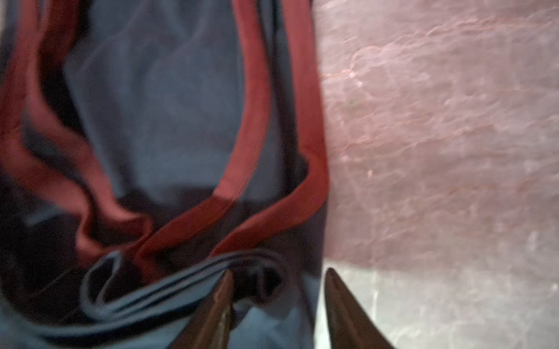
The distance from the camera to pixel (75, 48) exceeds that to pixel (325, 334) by 0.9 inches.
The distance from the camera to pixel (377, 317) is 4.6 inches.
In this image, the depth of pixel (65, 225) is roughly 5.2 inches.
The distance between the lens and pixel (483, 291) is 4.4 inches.
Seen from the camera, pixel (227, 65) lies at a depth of 5.1 inches.
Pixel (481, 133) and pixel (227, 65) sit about 6.5 inches from each other.
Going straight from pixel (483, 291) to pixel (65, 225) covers 10.4 inches.
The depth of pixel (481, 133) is 4.7 inches.
